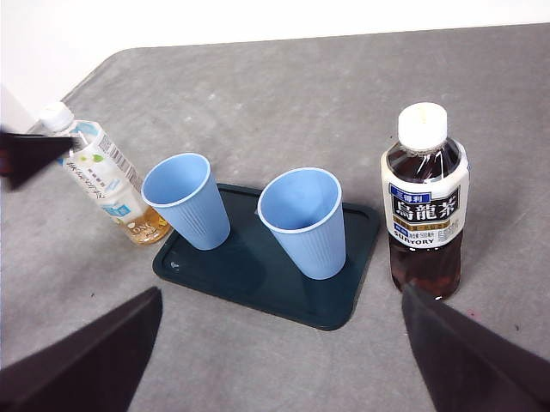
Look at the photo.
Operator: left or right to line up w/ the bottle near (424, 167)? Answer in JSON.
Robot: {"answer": "right"}
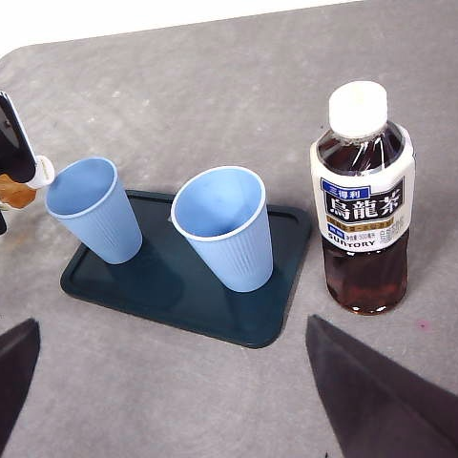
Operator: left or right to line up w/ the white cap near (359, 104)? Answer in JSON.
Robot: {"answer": "right"}
